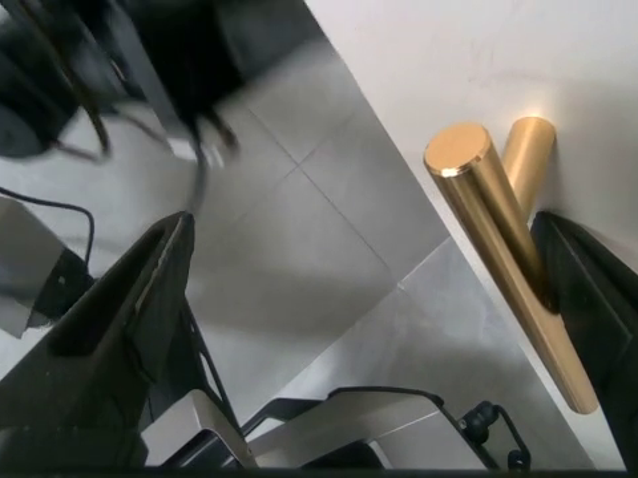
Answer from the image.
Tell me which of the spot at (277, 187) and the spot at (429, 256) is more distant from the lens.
The spot at (429, 256)
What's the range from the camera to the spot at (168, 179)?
62.0cm
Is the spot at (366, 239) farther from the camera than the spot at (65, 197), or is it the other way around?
The spot at (366, 239)
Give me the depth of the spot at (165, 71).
18.5cm
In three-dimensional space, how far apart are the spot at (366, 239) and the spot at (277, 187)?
22.0cm
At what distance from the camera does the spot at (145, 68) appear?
18.6cm
